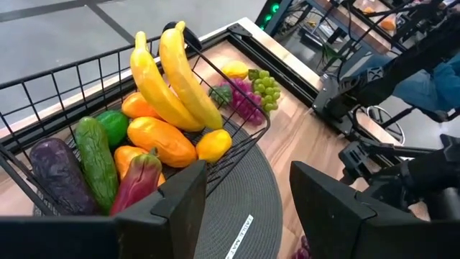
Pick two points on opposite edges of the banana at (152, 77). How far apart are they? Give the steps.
Physical size ≈ 13.9 cm
Opposite edges: (134, 49), (186, 130)
Apparent size = √((186 - 134)² + (130 - 49)²) = 96 px
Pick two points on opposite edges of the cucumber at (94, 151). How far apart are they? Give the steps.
Physical size ≈ 11.9 cm
Opposite edges: (86, 116), (109, 209)
Apparent size = √((109 - 86)² + (209 - 116)²) = 96 px
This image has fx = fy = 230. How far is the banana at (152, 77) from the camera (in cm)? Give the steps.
Distance from the camera = focal length · physical size / apparent size = 230 · 13.9 / 96 = 33.3 cm
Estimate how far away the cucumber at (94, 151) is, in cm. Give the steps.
Distance from the camera = focal length · physical size / apparent size = 230 · 11.9 / 96 = 28.5 cm
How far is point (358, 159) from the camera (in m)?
0.443
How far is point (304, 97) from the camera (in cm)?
63.0
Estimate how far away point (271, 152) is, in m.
0.489
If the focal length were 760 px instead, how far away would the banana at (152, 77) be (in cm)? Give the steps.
Distance from the camera = focal length · physical size / apparent size = 760 · 13.9 / 96 = 110.0 cm
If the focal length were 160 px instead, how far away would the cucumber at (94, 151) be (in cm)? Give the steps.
Distance from the camera = focal length · physical size / apparent size = 160 · 11.9 / 96 = 19.8 cm
